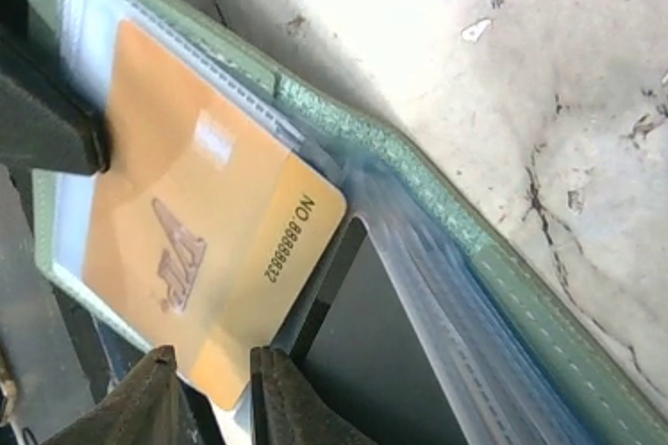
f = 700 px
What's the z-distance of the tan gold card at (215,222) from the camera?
about 0.137 meters
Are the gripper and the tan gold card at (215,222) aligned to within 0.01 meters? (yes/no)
no
